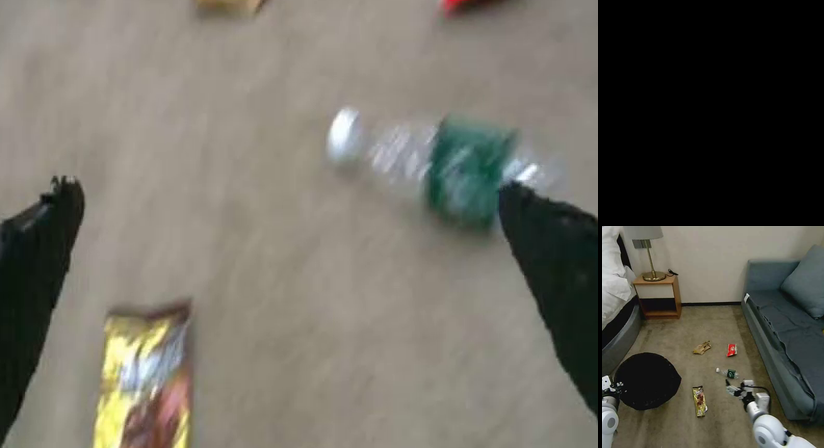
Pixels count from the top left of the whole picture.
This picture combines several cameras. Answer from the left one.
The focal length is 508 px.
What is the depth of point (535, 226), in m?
0.110
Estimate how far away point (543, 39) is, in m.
0.492
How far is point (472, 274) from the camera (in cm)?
39.1
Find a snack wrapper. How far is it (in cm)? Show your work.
Position in the image: (144, 420)
Edges: (95, 412), (190, 416)
Apparent span = √((190 - 95)² + (416 - 412)²) = 95 px
Actual span ≈ 7.6 cm
Depth = focal length · actual span / apparent span = 508 · 7.6 / 95 = 40.6 cm
